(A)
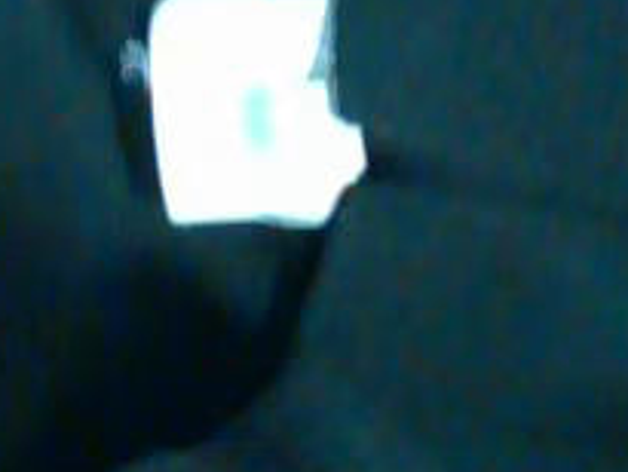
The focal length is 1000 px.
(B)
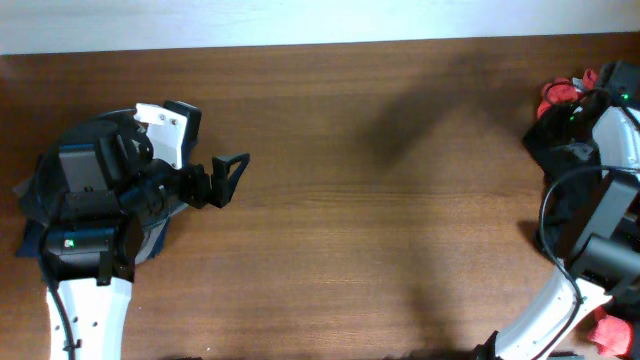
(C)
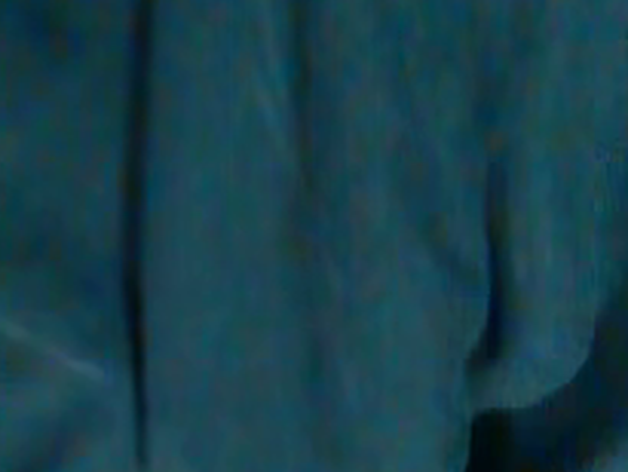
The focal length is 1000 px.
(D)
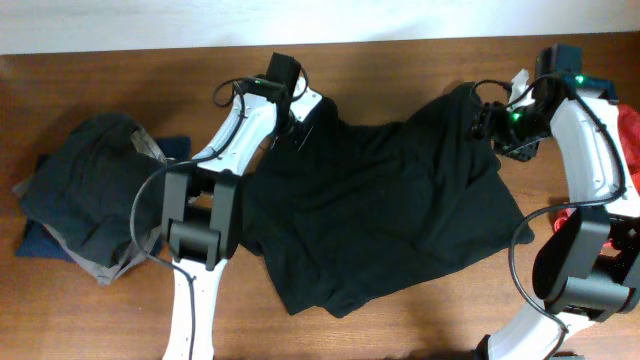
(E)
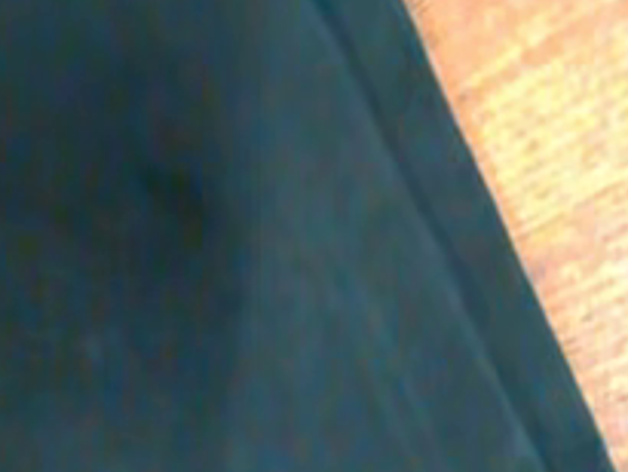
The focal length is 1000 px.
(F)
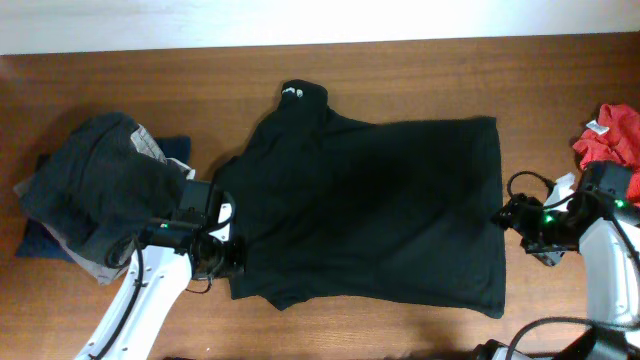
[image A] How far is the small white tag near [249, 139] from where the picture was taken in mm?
137 millimetres, roughly.
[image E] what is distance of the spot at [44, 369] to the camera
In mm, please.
Around 195 millimetres.
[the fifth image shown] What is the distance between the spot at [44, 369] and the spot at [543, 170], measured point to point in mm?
Around 102 millimetres, point to point.
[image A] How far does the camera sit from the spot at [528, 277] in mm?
The depth is 139 millimetres.
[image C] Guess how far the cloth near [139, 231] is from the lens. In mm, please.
Somewhere near 228 millimetres.
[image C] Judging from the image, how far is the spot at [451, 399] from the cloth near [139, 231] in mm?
Around 80 millimetres, point to point.
